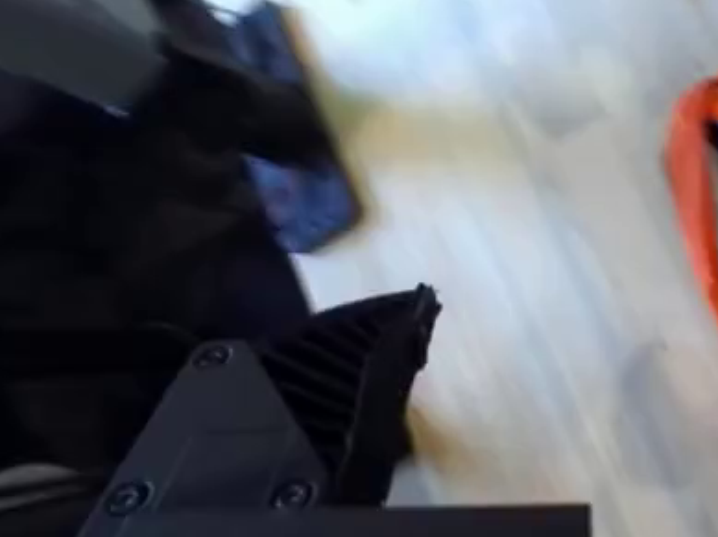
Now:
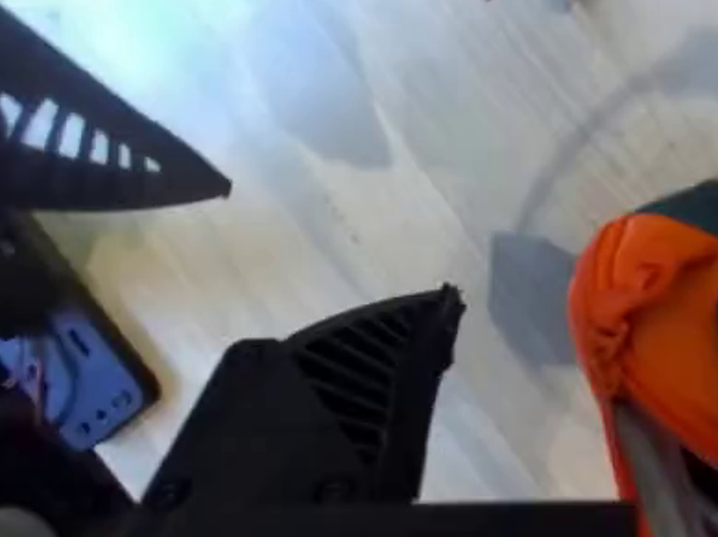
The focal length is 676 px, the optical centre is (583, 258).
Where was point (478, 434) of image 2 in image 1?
[579, 254]
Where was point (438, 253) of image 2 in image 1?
[581, 133]
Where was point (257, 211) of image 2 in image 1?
[472, 101]
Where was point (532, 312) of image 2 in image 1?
[632, 173]
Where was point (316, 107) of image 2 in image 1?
[528, 44]
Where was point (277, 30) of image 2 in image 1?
[518, 1]
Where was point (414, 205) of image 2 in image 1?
[573, 104]
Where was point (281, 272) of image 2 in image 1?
[475, 140]
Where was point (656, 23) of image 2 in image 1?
out of view
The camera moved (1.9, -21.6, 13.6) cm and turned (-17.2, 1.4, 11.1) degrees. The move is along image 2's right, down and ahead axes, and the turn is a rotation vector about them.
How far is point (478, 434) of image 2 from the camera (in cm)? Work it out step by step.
Match in image 1: (579, 254)
Lens distortion: small
Corrected for the turn = (579, 254) rotated by (17.2, -1.4, -11.1) degrees = (541, 48)
Shift in y = 48 - 434 = -386 px
Pixels from centre = 48 - 258 = -210 px
Depth = (focal length * move down - pixels from centre * move ahead) / shift = (676 * (-21.6) - (-210) * 13.6) / (-386) = (-14601.6 - (-2856)) / (-386) = -11745.6 / (-386) = 30.4 cm
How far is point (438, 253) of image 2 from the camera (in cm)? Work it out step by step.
Match in image 1: (581, 133)
Lens distortion: small
Corrected for the turn = (581, 133) rotated by (17.2, -1.4, -11.1) degrees = (515, -90)
Shift in y = -90 - 253 = -343 px
Pixels from centre = -90 - 258 = -348 px
Depth = (focal length * move down - pixels from centre * move ahead) / shift = (676 * (-21.6) - (-348) * 13.6) / (-343) = (-14601.6 - (-4732.8)) / (-343) = -9868.8 / (-343) = 28.8 cm
